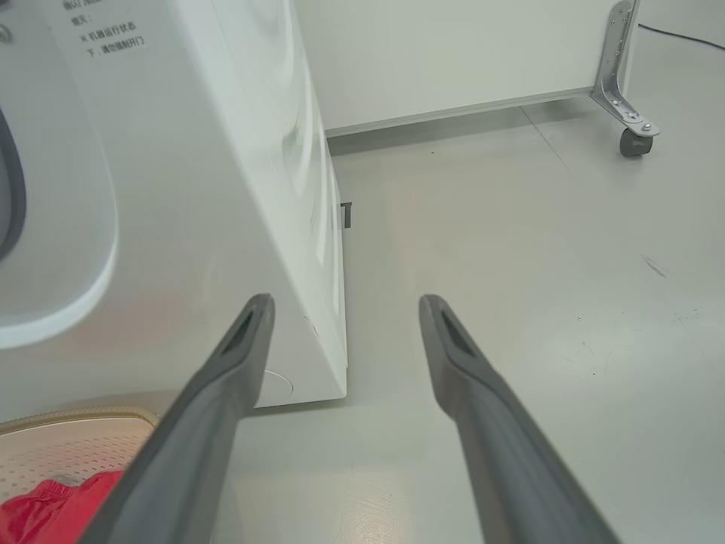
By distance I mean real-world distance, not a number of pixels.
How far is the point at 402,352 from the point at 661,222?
440 mm

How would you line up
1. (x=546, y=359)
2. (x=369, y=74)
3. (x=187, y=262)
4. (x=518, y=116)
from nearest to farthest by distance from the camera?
(x=187, y=262)
(x=546, y=359)
(x=369, y=74)
(x=518, y=116)

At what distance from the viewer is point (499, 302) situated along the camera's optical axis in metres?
0.518

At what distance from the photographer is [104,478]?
0.333 meters

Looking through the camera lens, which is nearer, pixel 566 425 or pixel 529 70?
pixel 566 425

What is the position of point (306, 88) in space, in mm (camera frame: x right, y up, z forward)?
(-82, 267, 555)

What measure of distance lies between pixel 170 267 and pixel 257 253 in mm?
64

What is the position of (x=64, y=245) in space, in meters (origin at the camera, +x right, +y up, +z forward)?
(-0.215, 0.020, 0.250)

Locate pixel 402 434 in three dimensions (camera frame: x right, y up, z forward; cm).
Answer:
(4.4, -17.9, 40.0)

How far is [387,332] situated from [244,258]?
0.293 m

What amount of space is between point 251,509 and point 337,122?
0.700 metres

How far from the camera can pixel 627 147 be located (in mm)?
702

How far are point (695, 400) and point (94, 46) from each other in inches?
22.22

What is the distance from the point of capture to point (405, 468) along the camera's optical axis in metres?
0.373

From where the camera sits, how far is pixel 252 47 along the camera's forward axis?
27.1 centimetres

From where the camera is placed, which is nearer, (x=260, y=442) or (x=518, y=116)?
(x=260, y=442)

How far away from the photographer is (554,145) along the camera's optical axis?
2.529ft

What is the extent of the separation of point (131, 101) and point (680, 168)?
2.666ft

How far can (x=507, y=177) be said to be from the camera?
72.0cm

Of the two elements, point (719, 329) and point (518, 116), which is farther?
point (518, 116)

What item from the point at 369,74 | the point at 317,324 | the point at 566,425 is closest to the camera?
the point at 317,324

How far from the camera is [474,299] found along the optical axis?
1.730 feet

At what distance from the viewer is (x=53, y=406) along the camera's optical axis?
14.48 inches
